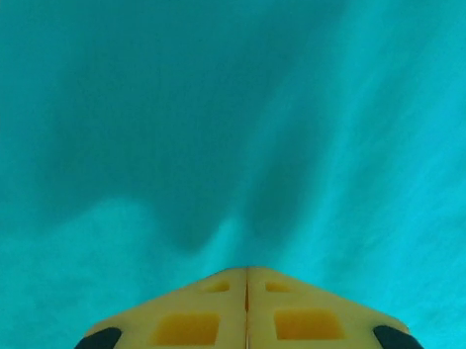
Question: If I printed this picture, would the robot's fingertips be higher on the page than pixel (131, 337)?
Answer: Yes.

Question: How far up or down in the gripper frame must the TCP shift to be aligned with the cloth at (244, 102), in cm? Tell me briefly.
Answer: Estimate: 3.8 cm up.

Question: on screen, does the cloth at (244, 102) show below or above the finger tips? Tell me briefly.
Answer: In the camera image, the cloth at (244, 102) is above the finger tips.

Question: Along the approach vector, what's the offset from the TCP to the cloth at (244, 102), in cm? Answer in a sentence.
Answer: The cloth at (244, 102) is 2.6 cm ahead.

